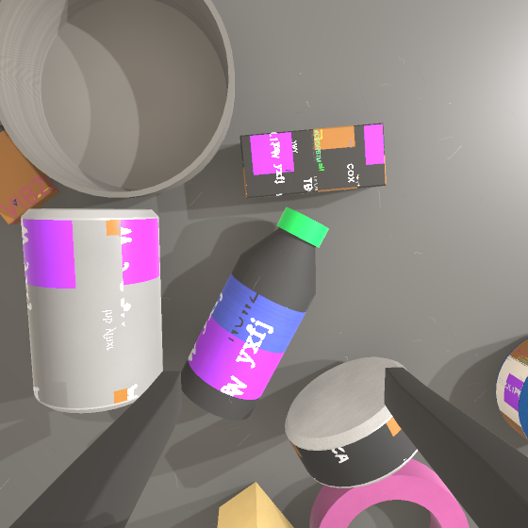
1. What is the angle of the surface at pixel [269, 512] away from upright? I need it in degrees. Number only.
0
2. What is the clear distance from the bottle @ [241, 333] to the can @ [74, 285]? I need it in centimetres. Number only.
1
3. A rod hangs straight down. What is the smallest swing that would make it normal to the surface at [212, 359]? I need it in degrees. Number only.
32
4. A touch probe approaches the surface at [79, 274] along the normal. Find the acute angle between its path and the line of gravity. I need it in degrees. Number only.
6
